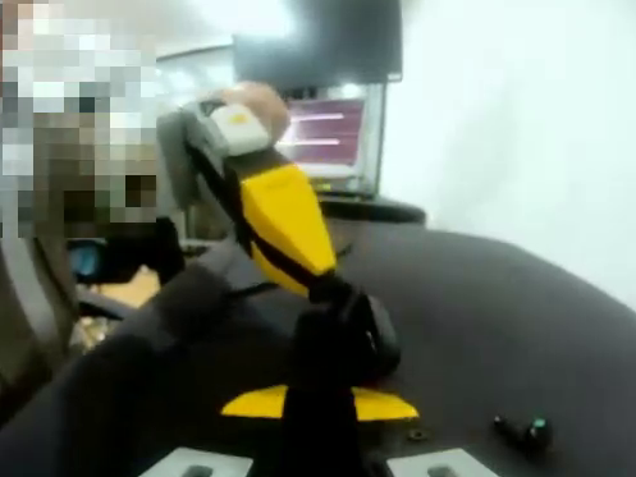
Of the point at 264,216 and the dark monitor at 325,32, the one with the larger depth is the dark monitor at 325,32.
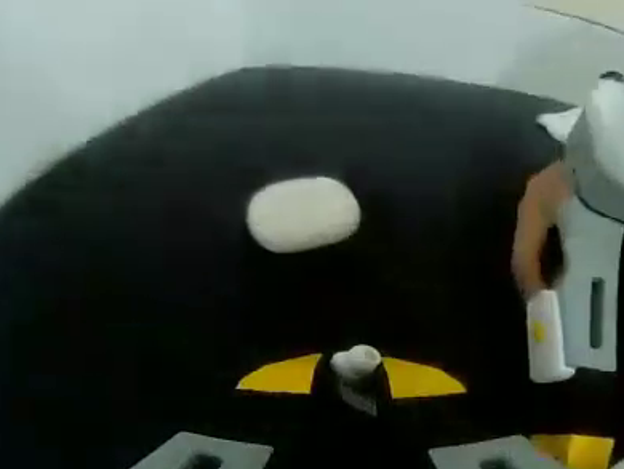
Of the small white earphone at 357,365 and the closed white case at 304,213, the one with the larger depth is the closed white case.
